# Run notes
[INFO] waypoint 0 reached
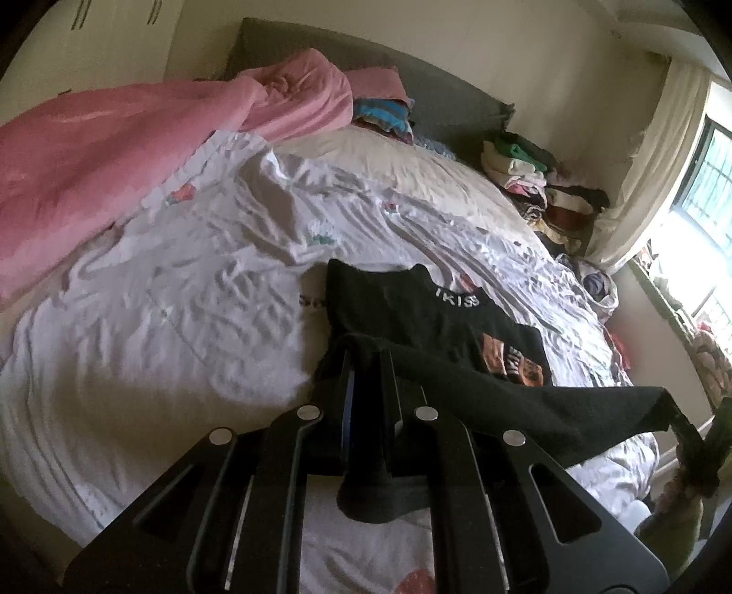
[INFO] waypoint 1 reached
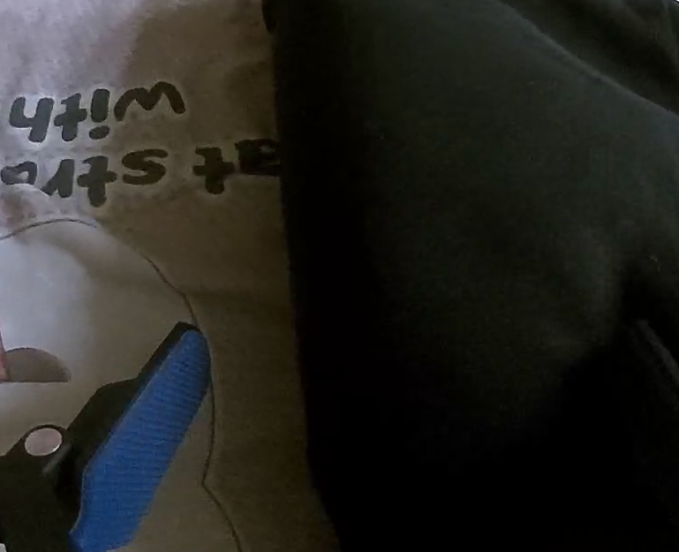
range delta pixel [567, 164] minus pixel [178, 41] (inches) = -3.0
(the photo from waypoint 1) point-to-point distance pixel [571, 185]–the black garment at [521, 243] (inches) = 0.9
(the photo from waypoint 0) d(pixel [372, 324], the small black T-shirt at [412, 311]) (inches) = 2.9
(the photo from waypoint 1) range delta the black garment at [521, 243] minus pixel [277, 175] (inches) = -2.6
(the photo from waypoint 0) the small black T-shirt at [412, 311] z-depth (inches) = 14.7
